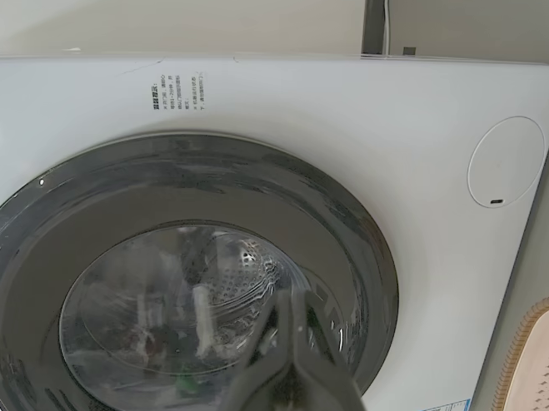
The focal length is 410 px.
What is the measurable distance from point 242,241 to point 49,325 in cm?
21.8

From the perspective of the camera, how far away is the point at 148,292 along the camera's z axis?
468 millimetres

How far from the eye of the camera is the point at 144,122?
0.38 meters

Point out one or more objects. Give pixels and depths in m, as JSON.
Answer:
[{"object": "laundry basket", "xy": [530, 400], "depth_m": 0.400}]

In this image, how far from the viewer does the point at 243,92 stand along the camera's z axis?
15.15 inches

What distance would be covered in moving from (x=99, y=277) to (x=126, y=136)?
16.0 cm

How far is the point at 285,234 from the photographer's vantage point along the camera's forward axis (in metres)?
0.42

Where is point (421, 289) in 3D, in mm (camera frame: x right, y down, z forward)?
(185, 105, 500)

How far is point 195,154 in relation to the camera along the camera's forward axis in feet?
1.21

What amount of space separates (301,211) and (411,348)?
27.9 cm

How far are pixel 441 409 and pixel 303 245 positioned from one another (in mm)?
405

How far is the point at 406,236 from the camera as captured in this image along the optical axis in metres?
0.47

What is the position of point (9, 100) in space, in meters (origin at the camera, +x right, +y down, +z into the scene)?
(-0.214, -0.084, 0.345)

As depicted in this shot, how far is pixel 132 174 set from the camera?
14.32 inches

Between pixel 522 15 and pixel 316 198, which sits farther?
pixel 522 15

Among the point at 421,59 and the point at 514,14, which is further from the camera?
the point at 514,14

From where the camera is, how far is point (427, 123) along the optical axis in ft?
1.40
